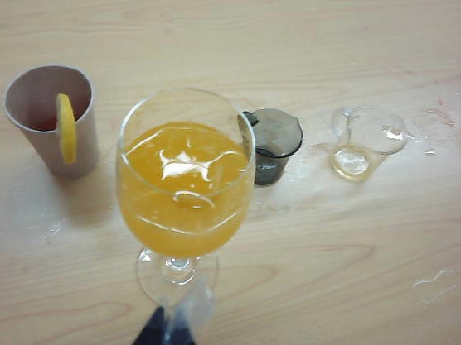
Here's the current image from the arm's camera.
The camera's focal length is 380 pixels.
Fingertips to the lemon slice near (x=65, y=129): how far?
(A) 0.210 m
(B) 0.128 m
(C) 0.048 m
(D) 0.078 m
A
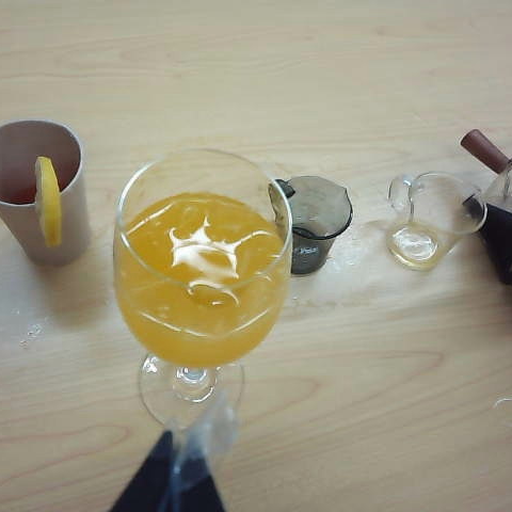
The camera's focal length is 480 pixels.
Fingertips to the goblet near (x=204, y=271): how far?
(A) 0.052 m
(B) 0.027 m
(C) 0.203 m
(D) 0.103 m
D
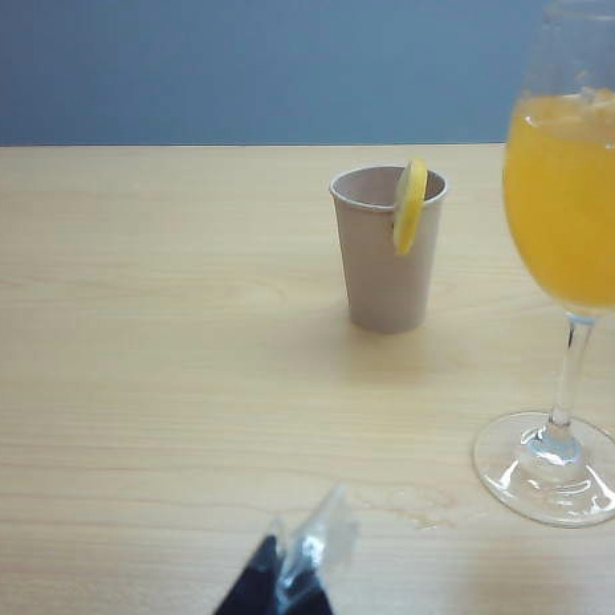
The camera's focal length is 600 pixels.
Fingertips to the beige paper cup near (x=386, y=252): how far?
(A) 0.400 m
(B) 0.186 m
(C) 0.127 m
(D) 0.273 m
D
